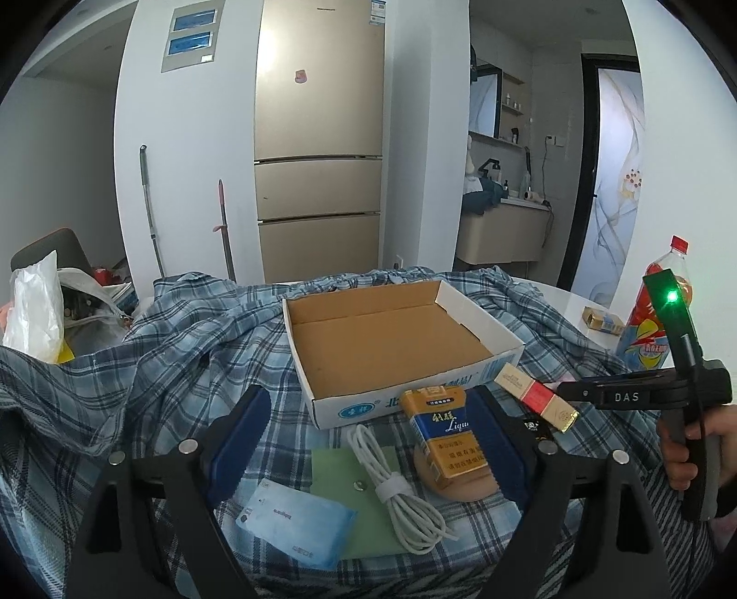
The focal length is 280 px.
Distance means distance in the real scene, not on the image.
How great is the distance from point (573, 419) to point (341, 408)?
20.0cm

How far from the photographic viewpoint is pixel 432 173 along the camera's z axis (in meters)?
1.251

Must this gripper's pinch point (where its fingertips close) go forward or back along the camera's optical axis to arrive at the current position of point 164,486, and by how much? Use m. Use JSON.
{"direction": "back", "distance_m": 0.084}

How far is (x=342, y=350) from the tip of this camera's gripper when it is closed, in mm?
202

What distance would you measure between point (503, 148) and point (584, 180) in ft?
2.175

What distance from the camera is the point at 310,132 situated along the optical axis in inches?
36.61

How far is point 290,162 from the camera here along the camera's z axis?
3.180ft

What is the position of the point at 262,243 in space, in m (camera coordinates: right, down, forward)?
(-0.439, -0.276, 1.093)

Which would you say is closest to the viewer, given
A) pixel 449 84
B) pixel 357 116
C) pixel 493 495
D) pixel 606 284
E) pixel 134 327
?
pixel 493 495

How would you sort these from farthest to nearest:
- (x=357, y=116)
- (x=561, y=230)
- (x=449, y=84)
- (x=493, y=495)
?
(x=561, y=230), (x=449, y=84), (x=357, y=116), (x=493, y=495)

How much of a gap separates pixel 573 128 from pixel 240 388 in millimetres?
2376

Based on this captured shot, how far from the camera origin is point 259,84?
758 mm

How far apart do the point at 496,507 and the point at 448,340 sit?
0.226 metres

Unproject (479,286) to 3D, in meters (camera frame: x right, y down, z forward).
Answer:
(0.192, -0.042, 0.463)

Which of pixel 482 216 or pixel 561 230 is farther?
pixel 561 230

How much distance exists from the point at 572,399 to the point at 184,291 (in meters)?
0.528

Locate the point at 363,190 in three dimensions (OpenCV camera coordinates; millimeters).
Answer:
(-22, -506, 1119)

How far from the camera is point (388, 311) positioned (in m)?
0.414

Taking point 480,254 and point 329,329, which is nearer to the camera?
point 329,329

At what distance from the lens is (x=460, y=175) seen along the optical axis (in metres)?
1.296

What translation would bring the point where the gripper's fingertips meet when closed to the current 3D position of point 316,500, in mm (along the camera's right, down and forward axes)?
(-29, 74, 4)

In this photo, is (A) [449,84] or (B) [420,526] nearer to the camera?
(B) [420,526]

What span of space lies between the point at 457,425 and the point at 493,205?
1502 mm

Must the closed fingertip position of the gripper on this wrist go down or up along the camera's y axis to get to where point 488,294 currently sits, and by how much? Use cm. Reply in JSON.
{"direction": "up", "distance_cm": 6.1}

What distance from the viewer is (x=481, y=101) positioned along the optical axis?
1591mm

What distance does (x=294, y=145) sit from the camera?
0.937 metres

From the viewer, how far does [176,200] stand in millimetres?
1247
